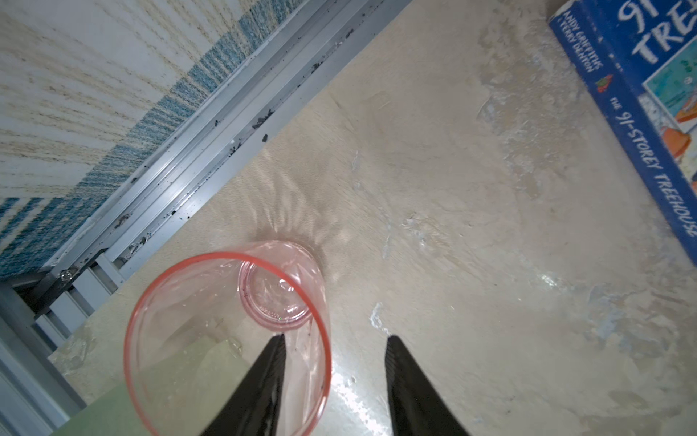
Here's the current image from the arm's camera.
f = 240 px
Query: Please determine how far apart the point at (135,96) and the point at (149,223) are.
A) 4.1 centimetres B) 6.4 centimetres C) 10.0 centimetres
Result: C) 10.0 centimetres
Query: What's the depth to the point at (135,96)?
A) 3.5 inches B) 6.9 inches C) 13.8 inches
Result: B) 6.9 inches
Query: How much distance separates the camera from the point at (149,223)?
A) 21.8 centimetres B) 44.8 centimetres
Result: A) 21.8 centimetres
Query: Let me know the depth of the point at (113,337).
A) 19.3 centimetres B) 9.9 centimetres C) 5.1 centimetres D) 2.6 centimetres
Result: A) 19.3 centimetres
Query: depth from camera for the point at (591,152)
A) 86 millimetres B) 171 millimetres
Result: B) 171 millimetres
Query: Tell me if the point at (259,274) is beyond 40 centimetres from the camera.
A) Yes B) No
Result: B) No
